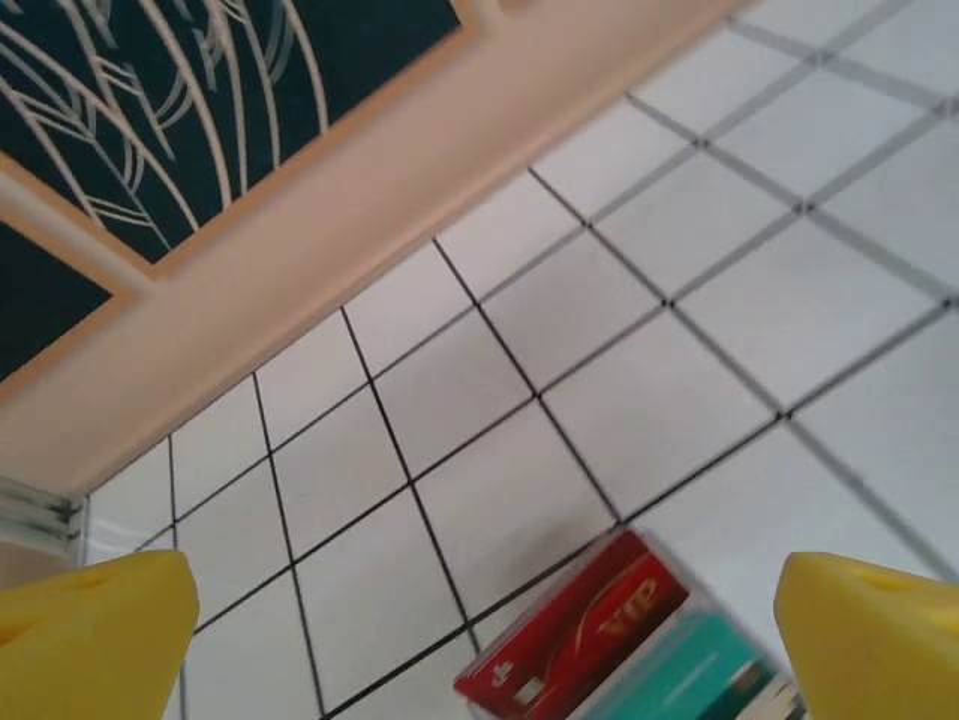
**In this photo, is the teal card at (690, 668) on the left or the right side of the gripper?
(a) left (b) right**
b

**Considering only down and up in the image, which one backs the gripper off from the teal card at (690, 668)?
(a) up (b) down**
a

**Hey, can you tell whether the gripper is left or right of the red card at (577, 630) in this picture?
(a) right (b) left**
b

